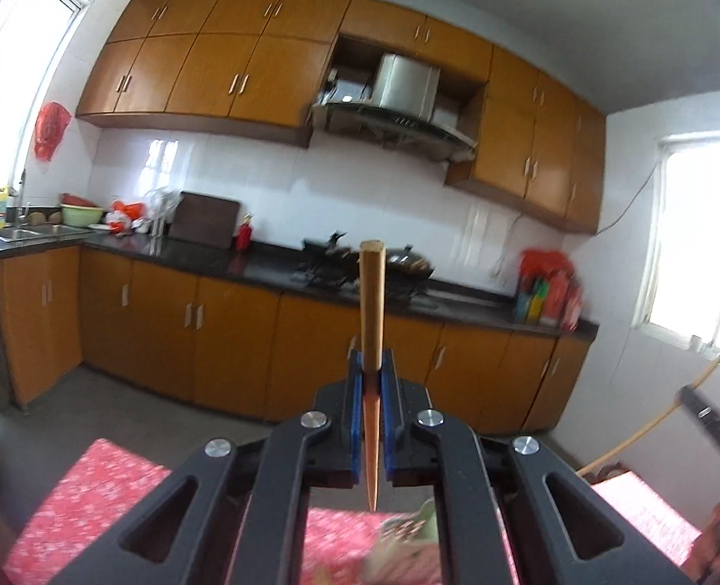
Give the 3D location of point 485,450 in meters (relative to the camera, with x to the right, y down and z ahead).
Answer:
(0.033, 0.042, 0.070)

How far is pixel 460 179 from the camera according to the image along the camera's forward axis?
1678mm

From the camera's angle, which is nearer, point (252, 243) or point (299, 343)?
point (299, 343)

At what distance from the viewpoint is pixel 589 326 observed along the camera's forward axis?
1683mm

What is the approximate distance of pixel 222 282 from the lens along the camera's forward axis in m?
1.266

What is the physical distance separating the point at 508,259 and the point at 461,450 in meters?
2.275

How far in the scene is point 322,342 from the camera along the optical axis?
1.386 m

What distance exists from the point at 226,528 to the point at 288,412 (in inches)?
60.33

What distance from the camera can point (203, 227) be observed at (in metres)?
1.672

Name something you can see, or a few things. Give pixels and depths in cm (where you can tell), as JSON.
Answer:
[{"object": "wooden chopstick", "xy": [370, 296], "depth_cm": 9.4}, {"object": "holder", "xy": [402, 554]}]

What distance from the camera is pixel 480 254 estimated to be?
79.56 inches

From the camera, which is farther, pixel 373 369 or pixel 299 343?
pixel 299 343

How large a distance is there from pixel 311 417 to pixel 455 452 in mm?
39

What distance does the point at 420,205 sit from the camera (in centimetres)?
190.1

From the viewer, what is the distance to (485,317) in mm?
1591

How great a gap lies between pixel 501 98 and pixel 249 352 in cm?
197.6

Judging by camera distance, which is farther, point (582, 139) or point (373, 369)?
point (582, 139)

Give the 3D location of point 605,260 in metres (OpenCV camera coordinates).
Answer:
(1.695, -0.206, 1.644)
